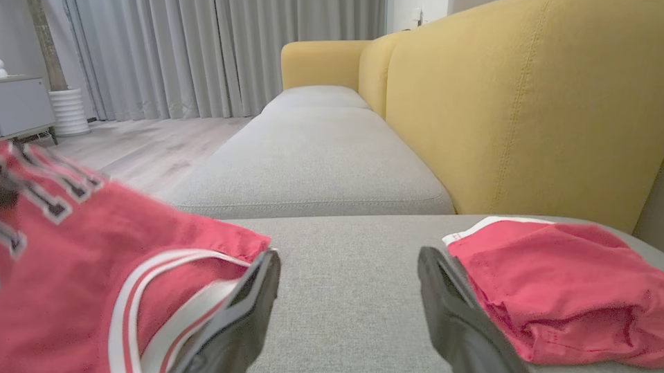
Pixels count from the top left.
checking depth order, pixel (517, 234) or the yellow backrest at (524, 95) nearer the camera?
Pixel (517, 234).
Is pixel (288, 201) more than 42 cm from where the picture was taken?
Yes.
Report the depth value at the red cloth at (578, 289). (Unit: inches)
Roughly 9.0 in.
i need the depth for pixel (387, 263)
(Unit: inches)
Roughly 13.0 in.
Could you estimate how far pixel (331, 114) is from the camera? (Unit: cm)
Roughly 135.9 cm.
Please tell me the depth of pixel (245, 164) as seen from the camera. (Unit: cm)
Roughly 74.3 cm.
